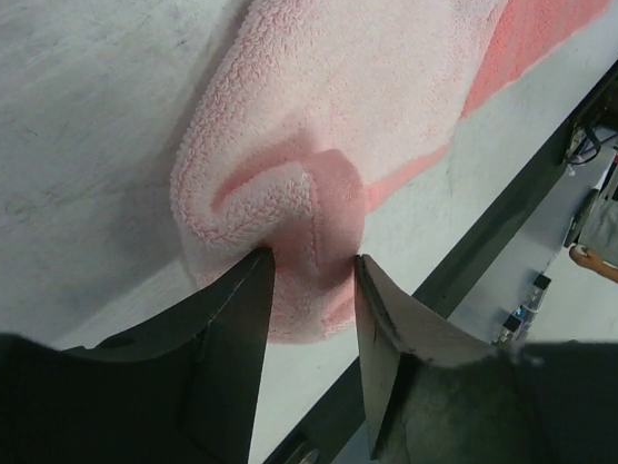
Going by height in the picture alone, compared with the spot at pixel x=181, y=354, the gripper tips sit higher.
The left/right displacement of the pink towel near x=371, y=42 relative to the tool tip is 20 mm to the right.
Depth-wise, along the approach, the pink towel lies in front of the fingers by 67 mm.
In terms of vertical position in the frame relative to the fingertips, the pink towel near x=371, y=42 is further up.
